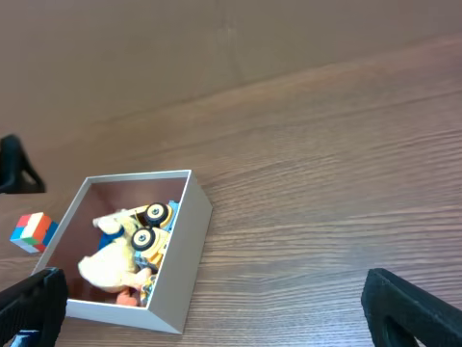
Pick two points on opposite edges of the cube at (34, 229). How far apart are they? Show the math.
Physical size ≈ 7.2 cm
Edges: (23, 249), (44, 214)
Apparent size = √((44 - 23)² + (249 - 214)²) = 41 px
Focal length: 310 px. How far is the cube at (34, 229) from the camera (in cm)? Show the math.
Distance = focal length × physical size / apparent size = 310 × 7.2 / 41 = 54.4 cm
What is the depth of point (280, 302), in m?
0.367
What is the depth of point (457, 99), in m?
0.472
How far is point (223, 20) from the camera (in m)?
0.592
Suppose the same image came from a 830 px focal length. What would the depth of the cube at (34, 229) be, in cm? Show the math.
Distance = focal length × physical size / apparent size = 830 × 7.2 / 41 = 145.8 cm
